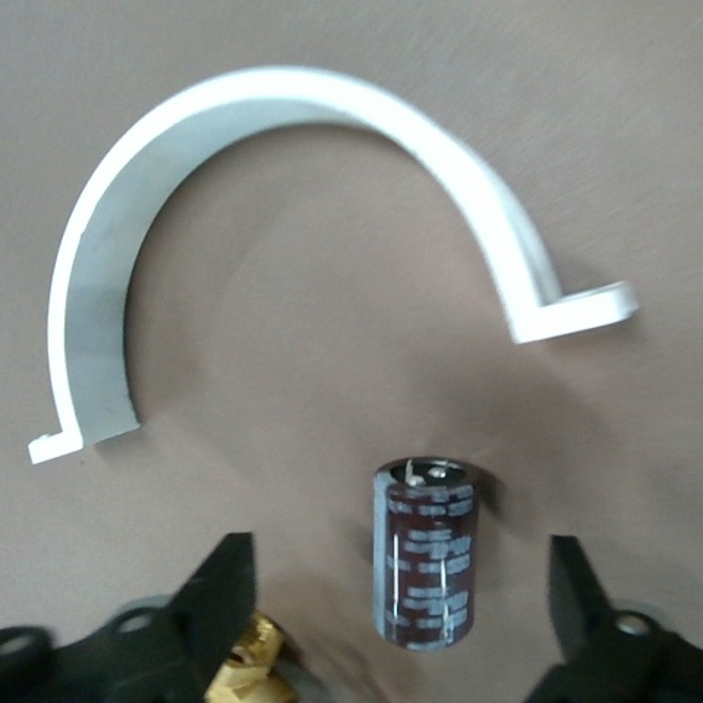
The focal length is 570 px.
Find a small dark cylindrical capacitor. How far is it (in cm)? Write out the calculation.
Location: (423, 494)
Endpoints: (417, 648), (428, 457)
Apparent size = √((428 - 417)² + (648 - 457)²) = 191 px
True size ≈ 5.2 cm
Depth = focal length × true size / apparent size = 570 × 5.2 / 191 = 15.5 cm
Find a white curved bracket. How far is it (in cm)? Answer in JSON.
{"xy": [232, 106], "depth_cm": 15.8}
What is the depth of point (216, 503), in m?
0.204
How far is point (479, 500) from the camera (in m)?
0.173
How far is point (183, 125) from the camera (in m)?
0.162
